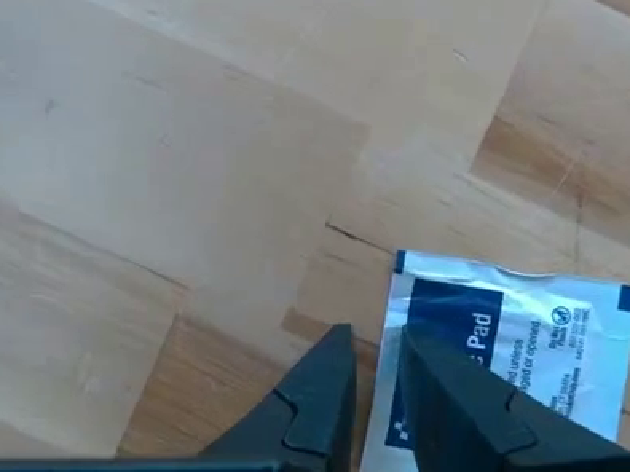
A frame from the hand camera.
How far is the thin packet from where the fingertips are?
3.3 cm.

